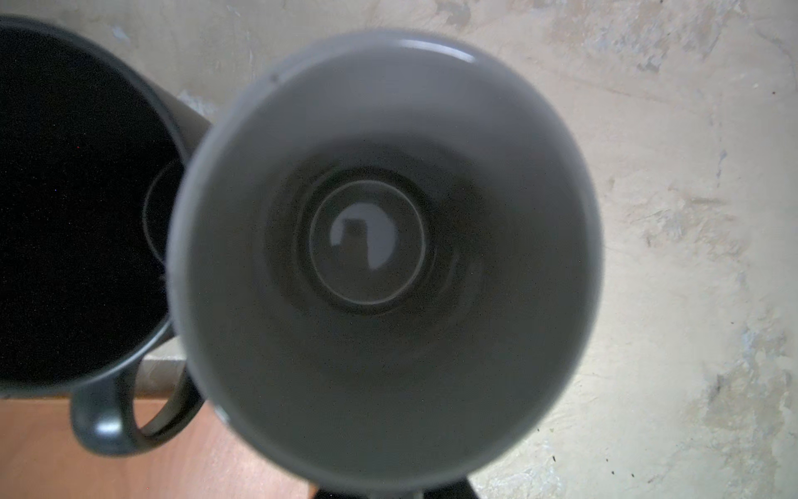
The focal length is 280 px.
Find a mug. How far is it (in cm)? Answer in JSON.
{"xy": [101, 139], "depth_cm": 10.4}
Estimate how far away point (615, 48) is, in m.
0.18
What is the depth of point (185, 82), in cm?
15.3
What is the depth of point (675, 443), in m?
0.21
